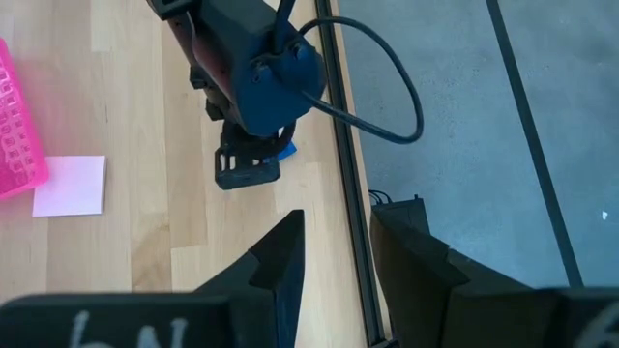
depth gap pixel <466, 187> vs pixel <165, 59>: 102.3 cm
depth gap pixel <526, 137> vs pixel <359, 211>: 115.5 cm
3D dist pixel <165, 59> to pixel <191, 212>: 22.8 cm
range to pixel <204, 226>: 41.2 cm
